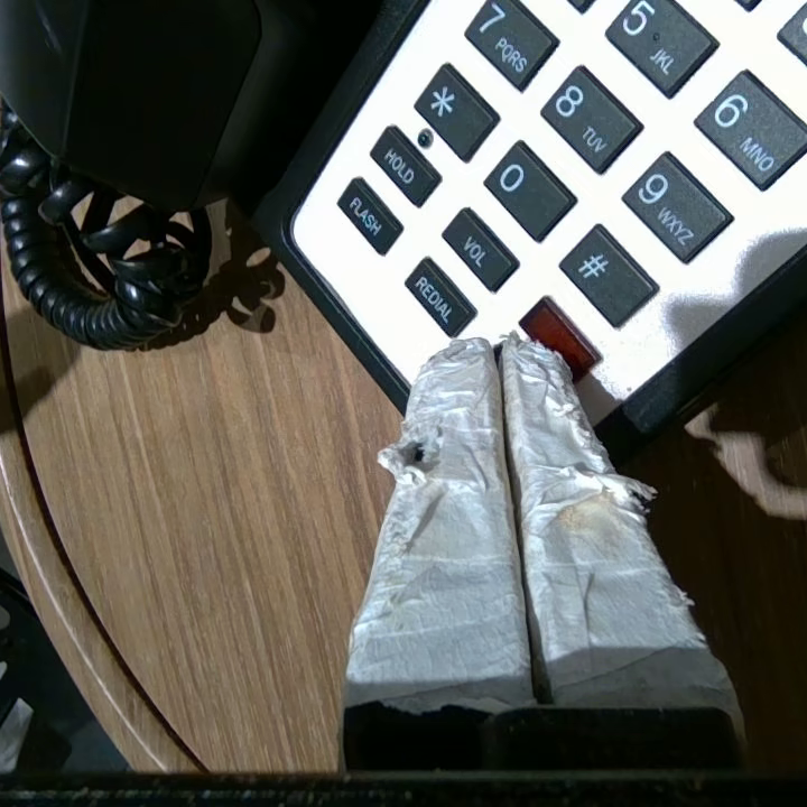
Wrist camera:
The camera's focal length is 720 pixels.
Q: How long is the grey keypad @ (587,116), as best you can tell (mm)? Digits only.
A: 14
